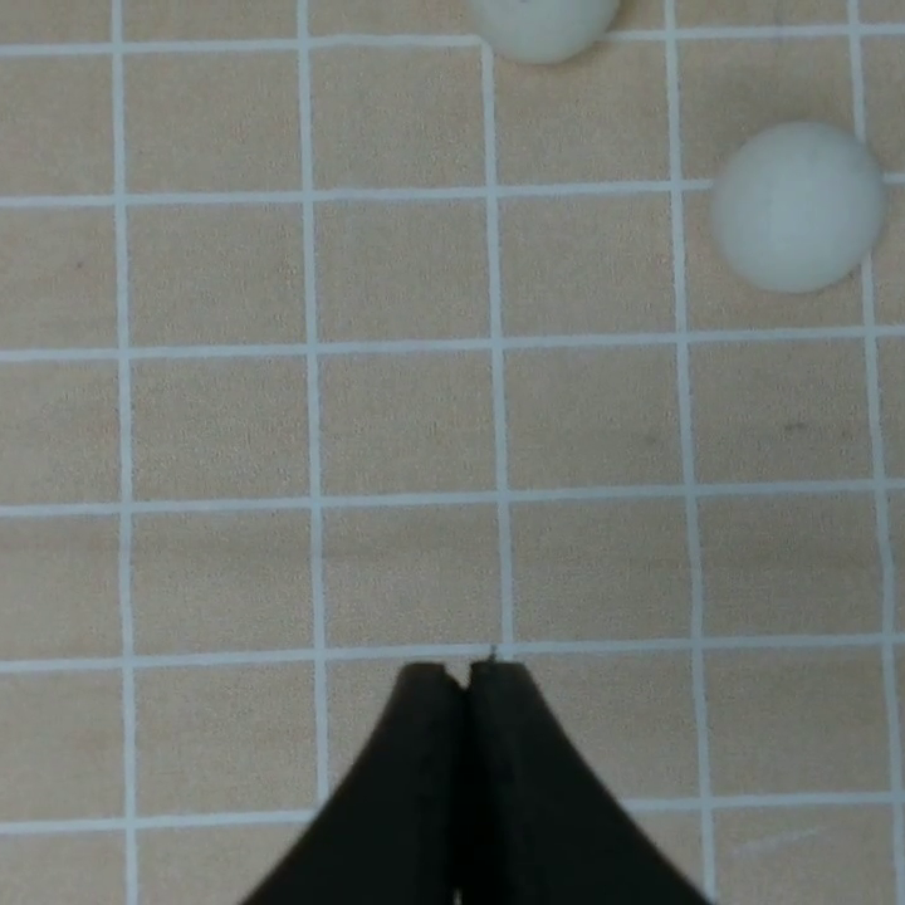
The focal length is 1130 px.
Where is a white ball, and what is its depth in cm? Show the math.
Location: (800, 190)
Endpoints: (712, 208), (885, 208)
Apparent size = 885 - 712 = 173 px
Real size ~ 3.9 cm
Depth = focal length * real size / apparent size = 1130 * 3.9 / 173 = 25.5 cm
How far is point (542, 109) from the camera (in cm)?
29.4
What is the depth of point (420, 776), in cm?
9.1
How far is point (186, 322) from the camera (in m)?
0.289
